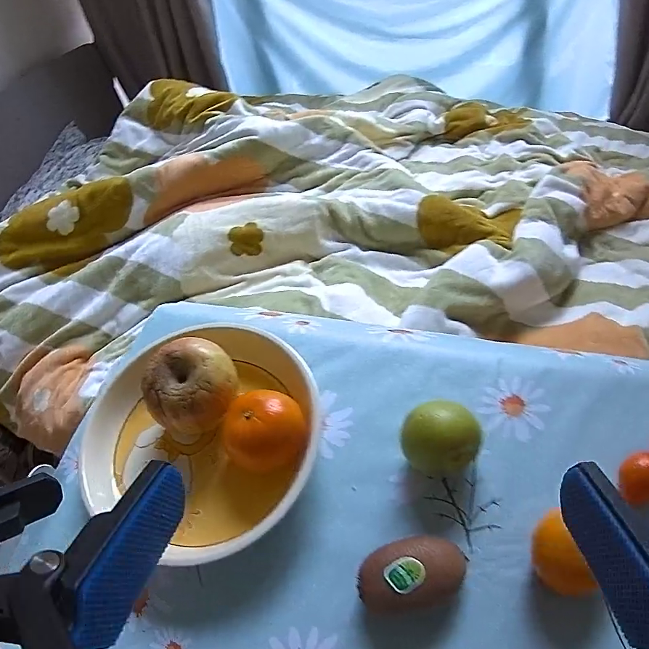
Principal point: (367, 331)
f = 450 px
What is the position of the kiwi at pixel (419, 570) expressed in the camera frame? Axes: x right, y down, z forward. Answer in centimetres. 2.7, 12.7, 22.4
